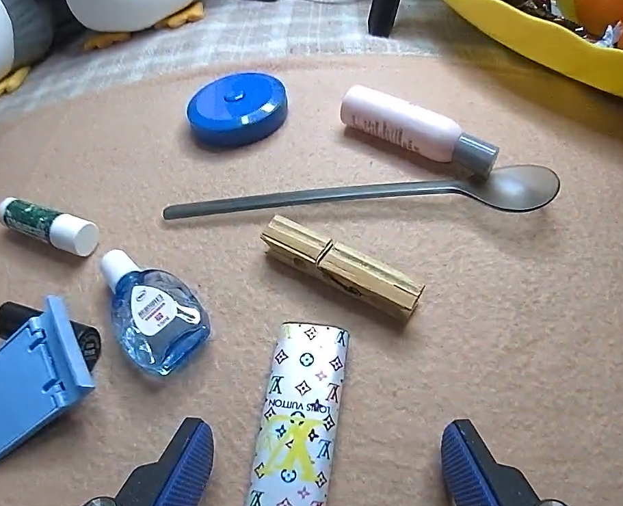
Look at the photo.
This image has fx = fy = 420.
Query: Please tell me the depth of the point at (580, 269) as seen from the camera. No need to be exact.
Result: I'd estimate 15 centimeters.
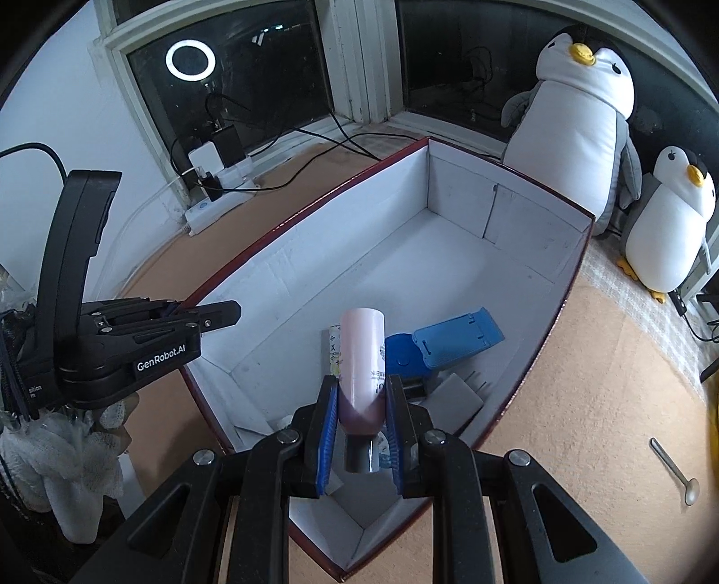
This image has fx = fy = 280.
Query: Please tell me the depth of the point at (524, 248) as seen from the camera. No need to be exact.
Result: I'd estimate 26 centimeters.
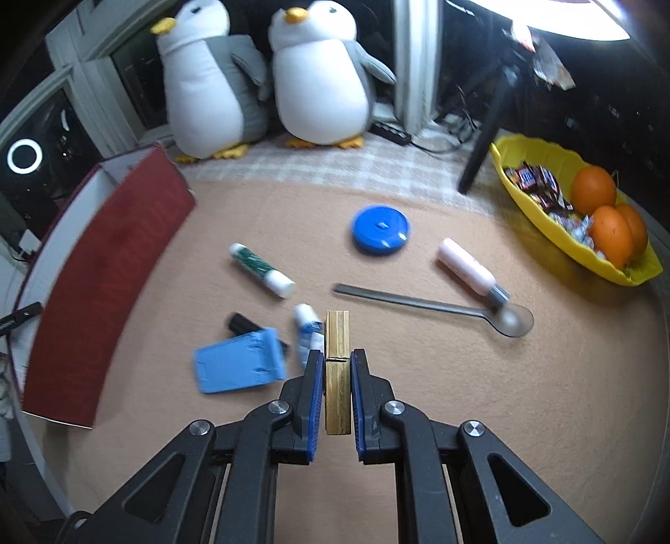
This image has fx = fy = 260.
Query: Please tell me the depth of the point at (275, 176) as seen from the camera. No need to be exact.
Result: I'd estimate 28 centimeters.
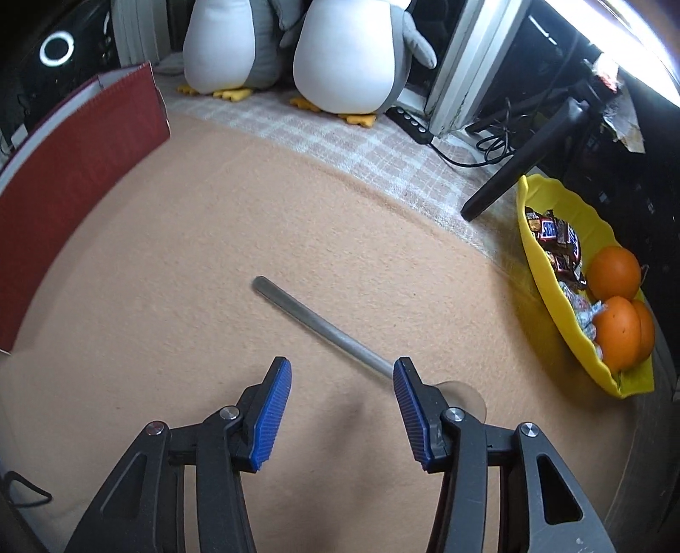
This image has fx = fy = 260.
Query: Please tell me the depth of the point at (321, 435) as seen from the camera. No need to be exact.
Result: I'd estimate 13 centimeters.
